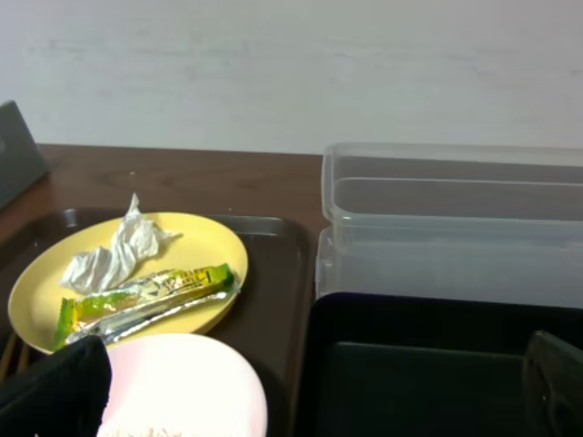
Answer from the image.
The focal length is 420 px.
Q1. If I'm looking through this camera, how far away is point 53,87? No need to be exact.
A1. Roughly 62 cm.

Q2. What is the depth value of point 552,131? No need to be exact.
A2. Approximately 56 cm.

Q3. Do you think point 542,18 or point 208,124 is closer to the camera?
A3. Closer: point 542,18

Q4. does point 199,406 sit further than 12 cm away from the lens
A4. Yep

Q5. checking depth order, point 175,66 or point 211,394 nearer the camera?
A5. Looks like point 211,394.

